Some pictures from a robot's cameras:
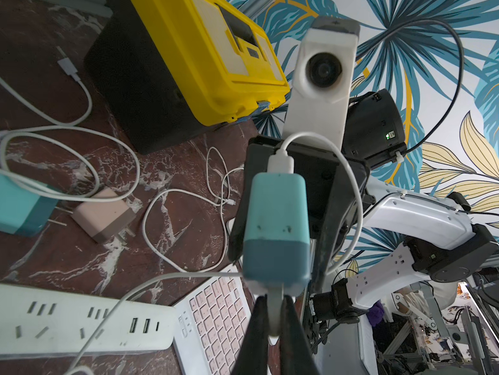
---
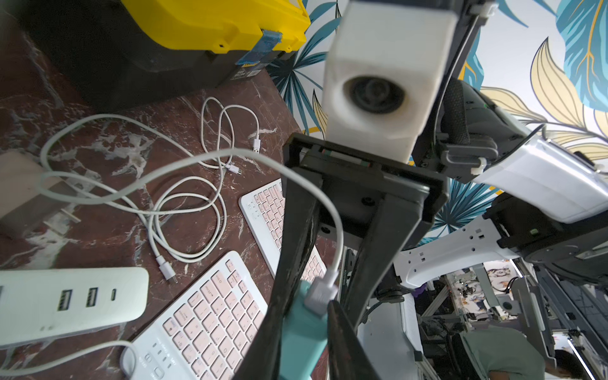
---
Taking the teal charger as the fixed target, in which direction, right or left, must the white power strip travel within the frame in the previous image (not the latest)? right
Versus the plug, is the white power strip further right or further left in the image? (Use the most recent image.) left
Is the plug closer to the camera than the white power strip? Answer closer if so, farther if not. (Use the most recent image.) farther
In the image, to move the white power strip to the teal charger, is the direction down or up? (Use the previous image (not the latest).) up
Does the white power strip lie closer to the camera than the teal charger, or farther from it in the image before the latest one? farther
